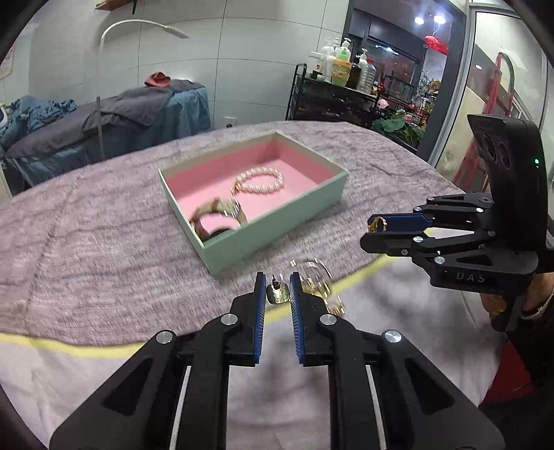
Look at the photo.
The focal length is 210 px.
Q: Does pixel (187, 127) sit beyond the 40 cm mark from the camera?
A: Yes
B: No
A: A
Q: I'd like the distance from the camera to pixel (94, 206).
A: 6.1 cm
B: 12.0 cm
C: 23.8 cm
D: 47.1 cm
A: C
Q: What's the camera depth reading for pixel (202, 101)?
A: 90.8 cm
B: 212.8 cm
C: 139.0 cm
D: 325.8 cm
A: A
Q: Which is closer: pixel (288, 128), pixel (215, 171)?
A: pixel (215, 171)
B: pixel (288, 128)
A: A
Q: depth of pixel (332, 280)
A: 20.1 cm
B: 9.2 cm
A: A
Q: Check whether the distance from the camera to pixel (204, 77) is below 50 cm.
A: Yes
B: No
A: B
